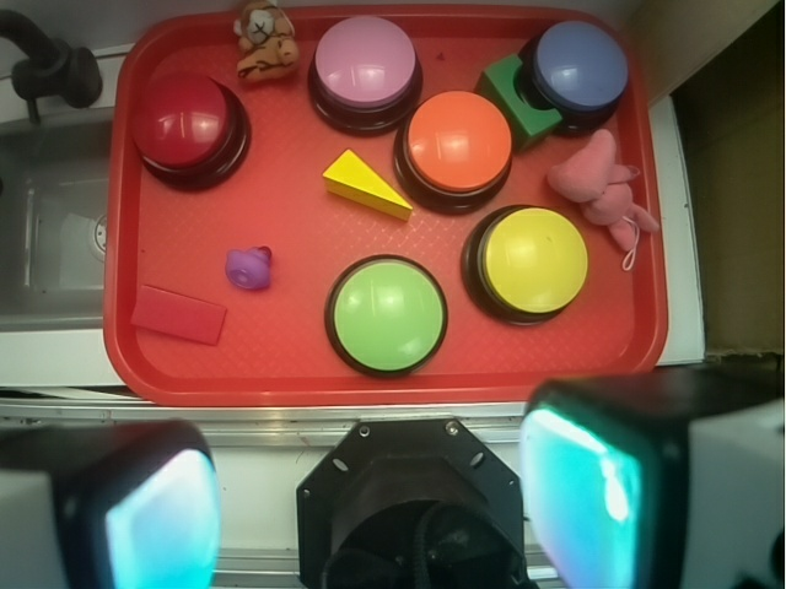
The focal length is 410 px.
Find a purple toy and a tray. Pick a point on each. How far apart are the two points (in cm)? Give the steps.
Purple toy: at (248, 269), depth ~ 27.0 cm
Tray: at (124, 356), depth ~ 27.8 cm
Difference in the image plane ~ 11.0 cm
Depth difference = 27.8 - 27.0 = 0.8 cm
Straight-line distance = sqrt(difference in the image plane**2 + depth difference**2) = sqrt(11.0**2 + 0.8**2) = 11.0 cm
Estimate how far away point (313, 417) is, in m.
0.287
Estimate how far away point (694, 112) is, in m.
0.296
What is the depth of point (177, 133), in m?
0.269
